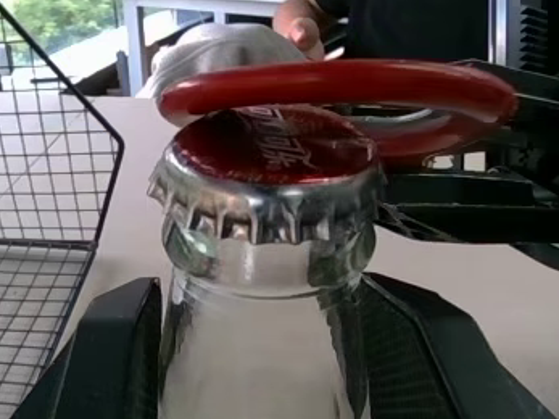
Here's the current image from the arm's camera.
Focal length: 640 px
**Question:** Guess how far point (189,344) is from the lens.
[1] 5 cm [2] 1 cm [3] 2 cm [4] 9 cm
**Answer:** 4

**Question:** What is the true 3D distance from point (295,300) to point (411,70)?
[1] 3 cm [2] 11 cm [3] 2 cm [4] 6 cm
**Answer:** 1

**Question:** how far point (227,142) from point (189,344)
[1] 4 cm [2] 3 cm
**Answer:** 2

